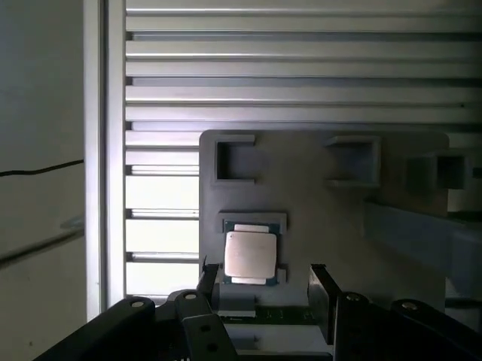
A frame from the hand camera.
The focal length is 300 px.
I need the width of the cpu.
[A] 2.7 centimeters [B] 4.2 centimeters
B
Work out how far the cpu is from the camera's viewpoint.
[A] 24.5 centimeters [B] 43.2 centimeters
A
